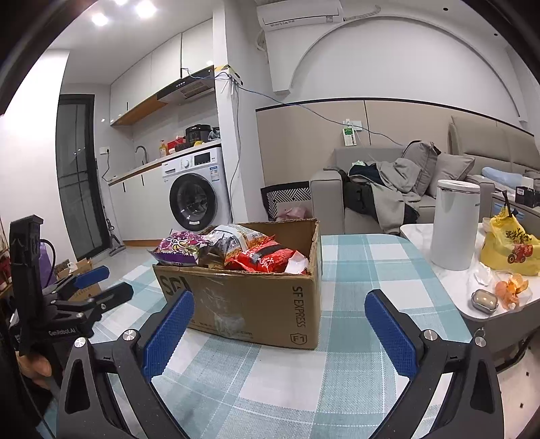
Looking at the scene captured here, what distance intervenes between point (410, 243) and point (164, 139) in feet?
8.561

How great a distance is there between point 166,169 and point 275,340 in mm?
1774

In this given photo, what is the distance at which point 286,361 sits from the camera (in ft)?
0.630

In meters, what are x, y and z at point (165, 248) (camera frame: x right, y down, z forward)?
(-0.139, 0.017, 0.225)

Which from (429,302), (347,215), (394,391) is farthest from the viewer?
(347,215)

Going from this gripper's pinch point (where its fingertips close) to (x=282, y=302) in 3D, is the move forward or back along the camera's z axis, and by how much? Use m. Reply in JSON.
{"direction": "forward", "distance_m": 0.051}

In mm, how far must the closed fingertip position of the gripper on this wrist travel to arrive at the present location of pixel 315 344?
111

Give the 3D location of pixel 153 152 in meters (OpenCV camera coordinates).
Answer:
(-1.605, -1.032, 2.115)

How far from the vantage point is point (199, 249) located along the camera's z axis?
0.748ft

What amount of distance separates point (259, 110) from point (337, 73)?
845mm

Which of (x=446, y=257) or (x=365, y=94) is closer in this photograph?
(x=446, y=257)

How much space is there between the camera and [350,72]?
4.677ft

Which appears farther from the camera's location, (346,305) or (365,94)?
(365,94)

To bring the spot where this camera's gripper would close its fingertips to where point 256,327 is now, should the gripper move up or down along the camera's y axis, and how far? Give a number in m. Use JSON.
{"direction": "down", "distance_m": 0.064}

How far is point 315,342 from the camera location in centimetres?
19.5

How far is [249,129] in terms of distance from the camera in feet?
5.268

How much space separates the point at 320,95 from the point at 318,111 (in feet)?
0.570

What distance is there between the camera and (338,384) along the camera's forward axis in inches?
6.08

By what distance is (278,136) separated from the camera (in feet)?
5.906

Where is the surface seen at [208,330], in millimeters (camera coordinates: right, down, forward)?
(-92, 125, 235)

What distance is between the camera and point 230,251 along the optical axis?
25.3 centimetres

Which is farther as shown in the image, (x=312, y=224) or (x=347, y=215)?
(x=347, y=215)

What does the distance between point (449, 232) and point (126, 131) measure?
3299 millimetres

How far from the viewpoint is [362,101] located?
4.884ft

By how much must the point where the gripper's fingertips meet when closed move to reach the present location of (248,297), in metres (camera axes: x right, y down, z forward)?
(-0.031, 0.024, 0.060)

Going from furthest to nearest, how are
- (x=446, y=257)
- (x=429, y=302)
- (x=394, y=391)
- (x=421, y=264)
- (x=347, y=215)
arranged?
1. (x=347, y=215)
2. (x=446, y=257)
3. (x=421, y=264)
4. (x=429, y=302)
5. (x=394, y=391)

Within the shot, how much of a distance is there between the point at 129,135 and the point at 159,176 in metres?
1.296
